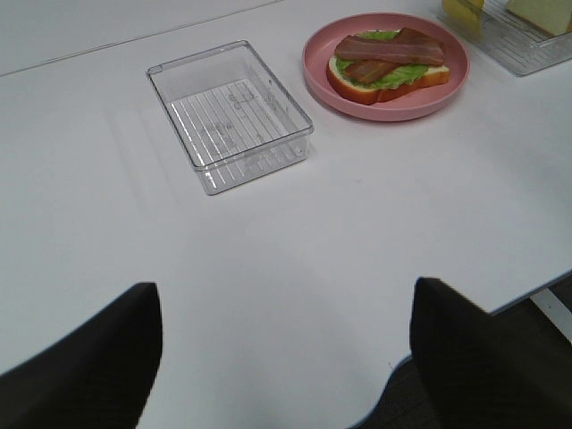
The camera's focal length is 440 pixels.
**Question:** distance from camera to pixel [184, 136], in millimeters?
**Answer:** That's 527 millimeters.

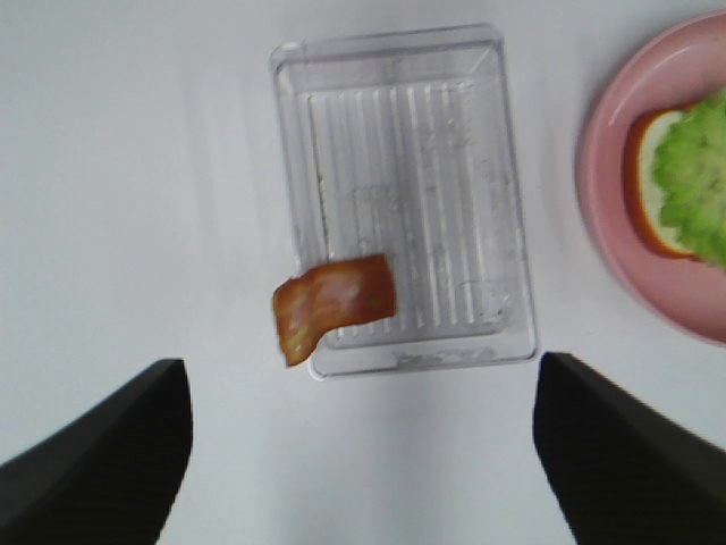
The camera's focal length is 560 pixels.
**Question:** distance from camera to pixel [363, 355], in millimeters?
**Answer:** That's 368 millimeters.

